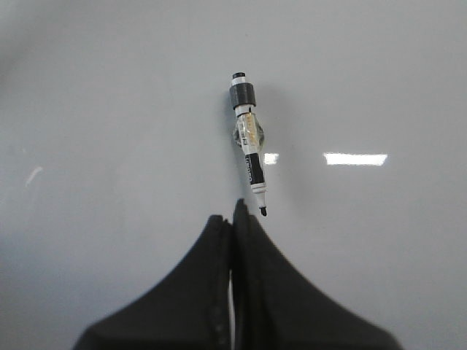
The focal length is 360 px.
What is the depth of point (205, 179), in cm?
36.1
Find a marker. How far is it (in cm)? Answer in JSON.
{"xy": [249, 138], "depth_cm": 33.5}
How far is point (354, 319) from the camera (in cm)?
6.4
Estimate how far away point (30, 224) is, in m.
0.366
